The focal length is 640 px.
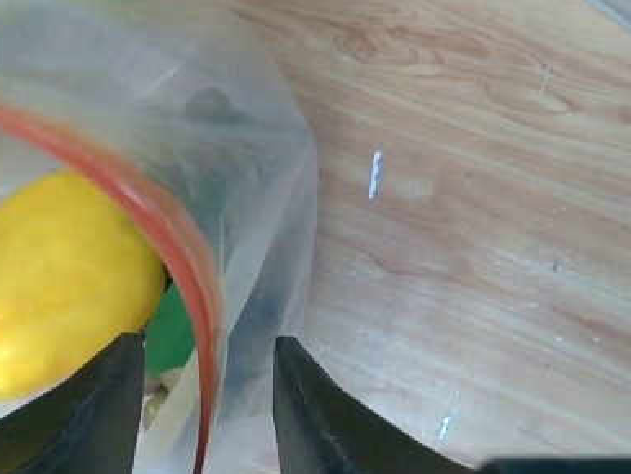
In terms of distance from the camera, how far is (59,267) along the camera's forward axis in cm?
20.6

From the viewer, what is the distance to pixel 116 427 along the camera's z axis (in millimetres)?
110

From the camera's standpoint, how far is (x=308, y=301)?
0.358 meters

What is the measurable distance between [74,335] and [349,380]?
185mm

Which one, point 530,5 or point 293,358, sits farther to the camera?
point 530,5

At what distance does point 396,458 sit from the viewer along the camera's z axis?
8.0 cm

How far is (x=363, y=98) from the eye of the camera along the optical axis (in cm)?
36.5

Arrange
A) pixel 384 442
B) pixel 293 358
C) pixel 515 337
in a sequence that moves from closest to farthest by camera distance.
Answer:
pixel 384 442
pixel 293 358
pixel 515 337

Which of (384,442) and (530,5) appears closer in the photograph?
(384,442)

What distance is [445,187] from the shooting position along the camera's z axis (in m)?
0.362

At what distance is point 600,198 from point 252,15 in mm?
216

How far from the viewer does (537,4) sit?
0.368m

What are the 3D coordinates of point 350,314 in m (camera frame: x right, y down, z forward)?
(0.019, 0.043, 0.357)

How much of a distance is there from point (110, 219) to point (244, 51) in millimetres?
177

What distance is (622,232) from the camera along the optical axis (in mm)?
360

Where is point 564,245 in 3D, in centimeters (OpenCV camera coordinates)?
(13.2, 0.5, 35.9)

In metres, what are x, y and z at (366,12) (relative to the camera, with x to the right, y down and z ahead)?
(0.028, -0.126, 0.368)

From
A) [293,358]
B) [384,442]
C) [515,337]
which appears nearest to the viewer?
[384,442]

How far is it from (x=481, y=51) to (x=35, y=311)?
27.7 centimetres

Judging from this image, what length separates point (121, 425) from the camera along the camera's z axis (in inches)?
4.55

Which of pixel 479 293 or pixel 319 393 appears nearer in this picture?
pixel 319 393

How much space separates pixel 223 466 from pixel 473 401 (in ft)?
0.464

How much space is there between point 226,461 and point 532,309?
0.610ft
